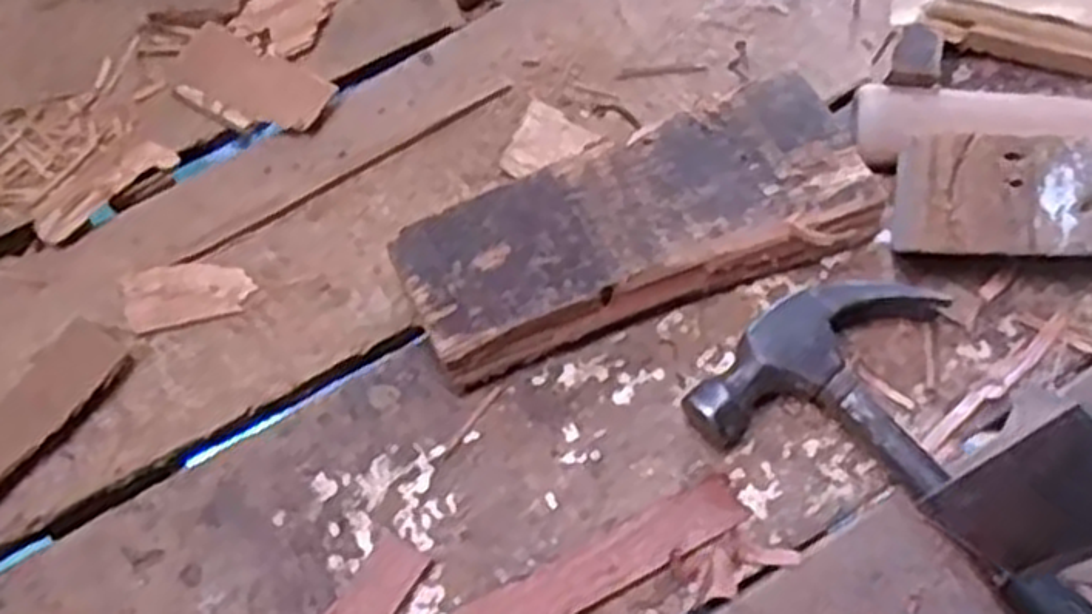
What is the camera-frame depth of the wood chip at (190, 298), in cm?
53.2
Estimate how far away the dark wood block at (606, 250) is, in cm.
52.4
